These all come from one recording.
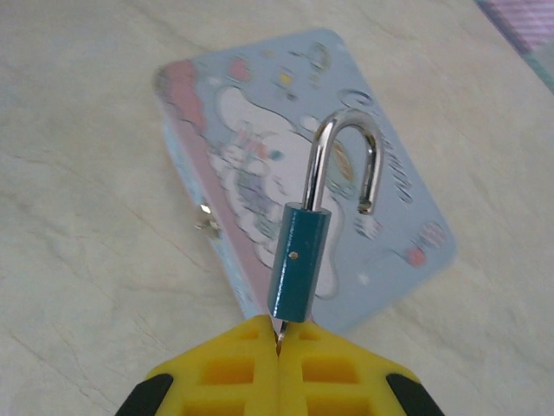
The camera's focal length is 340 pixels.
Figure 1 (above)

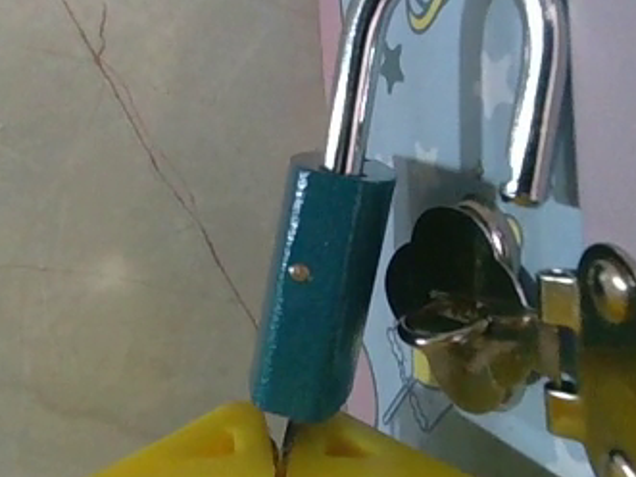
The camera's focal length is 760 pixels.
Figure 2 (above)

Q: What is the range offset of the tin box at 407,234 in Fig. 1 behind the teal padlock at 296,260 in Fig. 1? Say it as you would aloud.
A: Five inches.
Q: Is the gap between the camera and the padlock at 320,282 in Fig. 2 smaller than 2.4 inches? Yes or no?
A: No.
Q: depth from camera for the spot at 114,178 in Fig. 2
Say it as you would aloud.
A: Four inches.
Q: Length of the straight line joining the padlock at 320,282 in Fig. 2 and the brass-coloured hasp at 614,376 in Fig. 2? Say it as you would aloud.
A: One inch.
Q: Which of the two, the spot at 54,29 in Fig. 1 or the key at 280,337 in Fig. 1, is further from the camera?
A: The spot at 54,29 in Fig. 1.
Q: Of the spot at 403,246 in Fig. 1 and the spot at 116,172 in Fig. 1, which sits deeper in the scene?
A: The spot at 116,172 in Fig. 1.
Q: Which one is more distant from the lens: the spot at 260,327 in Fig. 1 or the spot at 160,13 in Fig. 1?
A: The spot at 160,13 in Fig. 1.
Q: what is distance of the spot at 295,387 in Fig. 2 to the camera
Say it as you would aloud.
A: Three inches.
